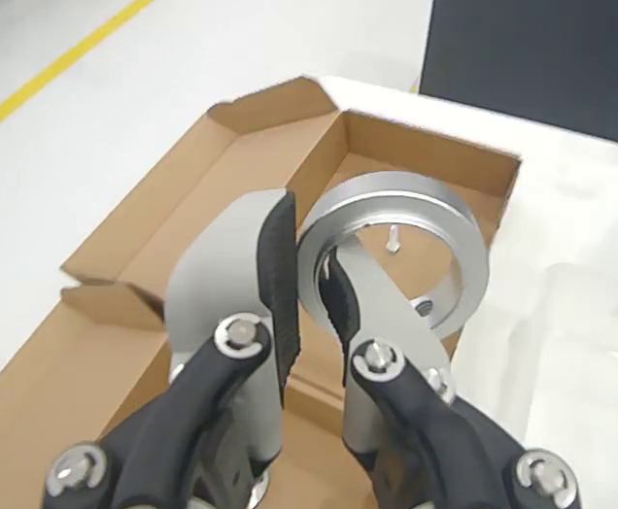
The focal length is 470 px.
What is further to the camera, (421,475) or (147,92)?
(147,92)

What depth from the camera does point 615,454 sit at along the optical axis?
15.29 inches

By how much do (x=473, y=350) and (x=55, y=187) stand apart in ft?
4.98

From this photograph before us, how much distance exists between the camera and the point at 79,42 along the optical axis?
2031mm

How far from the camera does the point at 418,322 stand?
101 millimetres

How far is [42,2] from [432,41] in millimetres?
2117

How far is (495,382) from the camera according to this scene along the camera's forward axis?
1.408 ft

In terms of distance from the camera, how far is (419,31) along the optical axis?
1.95 metres

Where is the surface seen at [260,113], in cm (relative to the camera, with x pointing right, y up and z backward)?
(-6.7, 19.7, -64.1)

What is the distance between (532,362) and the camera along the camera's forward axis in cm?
43.7

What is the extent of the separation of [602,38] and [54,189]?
1.63 m

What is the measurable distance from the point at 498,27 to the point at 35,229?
1.45m

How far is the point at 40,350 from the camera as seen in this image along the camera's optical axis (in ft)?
1.81

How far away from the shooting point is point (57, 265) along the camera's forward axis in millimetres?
1363

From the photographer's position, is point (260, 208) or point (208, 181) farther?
point (208, 181)

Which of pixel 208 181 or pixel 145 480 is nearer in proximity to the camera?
pixel 145 480

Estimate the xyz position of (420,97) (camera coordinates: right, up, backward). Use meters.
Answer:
(0.159, 0.224, -0.654)

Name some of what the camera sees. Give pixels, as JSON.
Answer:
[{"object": "large metal ring", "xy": [458, 223]}]
